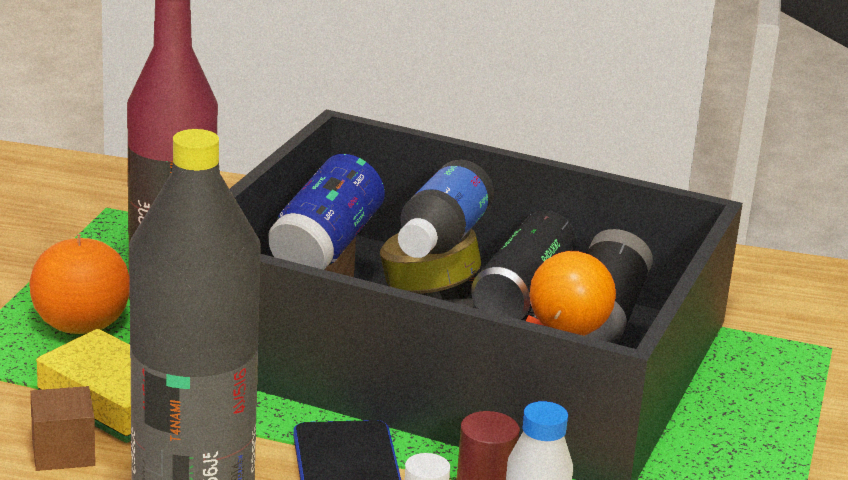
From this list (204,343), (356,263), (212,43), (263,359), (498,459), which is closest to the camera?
(204,343)

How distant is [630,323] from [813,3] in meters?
3.042

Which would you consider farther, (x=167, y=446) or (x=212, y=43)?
(x=212, y=43)

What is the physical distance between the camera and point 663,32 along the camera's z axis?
2.583 meters

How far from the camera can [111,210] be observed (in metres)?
1.800

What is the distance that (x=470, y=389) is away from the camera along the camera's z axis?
1.447 meters

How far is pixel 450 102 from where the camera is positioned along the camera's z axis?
2.691m

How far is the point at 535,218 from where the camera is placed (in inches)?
65.24

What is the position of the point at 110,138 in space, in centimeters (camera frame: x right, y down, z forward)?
(-47.4, -15.3, 282.2)

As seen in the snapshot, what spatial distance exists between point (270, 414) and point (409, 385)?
0.119 meters

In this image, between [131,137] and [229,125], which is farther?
[229,125]

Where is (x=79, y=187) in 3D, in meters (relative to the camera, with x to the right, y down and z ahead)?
(-0.341, -0.052, 1.846)

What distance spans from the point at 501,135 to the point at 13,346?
48.99 inches

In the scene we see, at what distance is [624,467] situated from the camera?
1422 millimetres

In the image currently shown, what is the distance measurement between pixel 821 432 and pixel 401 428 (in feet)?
1.139

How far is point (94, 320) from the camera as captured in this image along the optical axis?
1560 millimetres

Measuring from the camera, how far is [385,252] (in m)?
1.612
